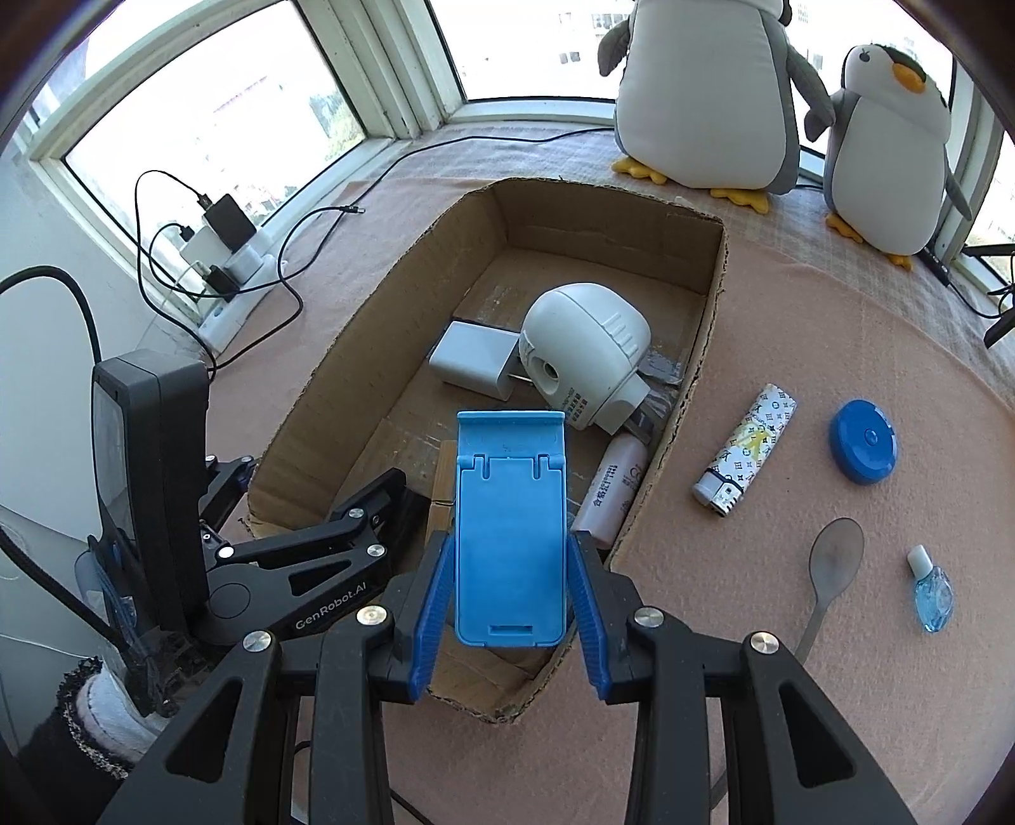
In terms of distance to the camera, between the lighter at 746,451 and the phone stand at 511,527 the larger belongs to the lighter.
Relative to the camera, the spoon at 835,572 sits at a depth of 13.9 cm.
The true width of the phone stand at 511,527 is 3.6 cm.
